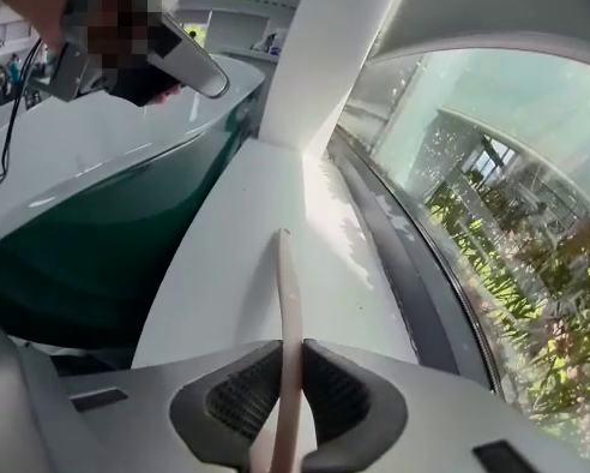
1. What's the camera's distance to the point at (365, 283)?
I'd estimate 22.7 centimetres.
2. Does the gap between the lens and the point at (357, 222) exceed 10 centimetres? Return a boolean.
True
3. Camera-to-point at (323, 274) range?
About 21.8 centimetres from the camera.
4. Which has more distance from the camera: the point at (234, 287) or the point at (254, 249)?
The point at (254, 249) lies farther out.
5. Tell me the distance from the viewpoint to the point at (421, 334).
It's 16.9 centimetres away.
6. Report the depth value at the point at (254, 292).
It's about 17.2 centimetres away.
